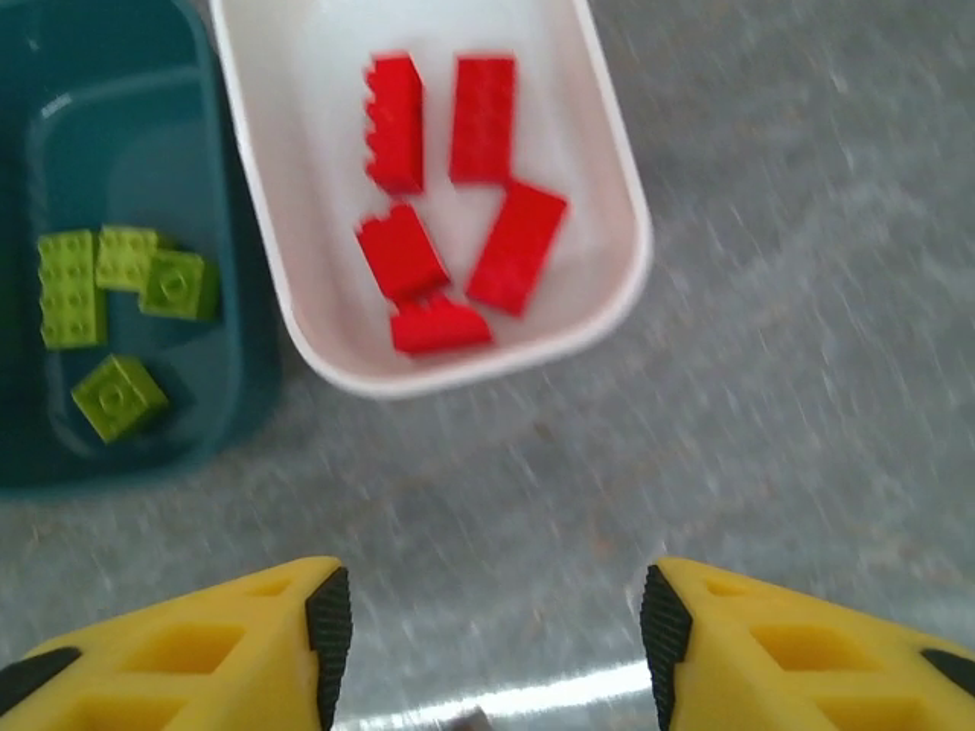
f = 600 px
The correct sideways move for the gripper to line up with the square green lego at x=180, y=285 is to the left.
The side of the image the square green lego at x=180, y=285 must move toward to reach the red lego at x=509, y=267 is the right.
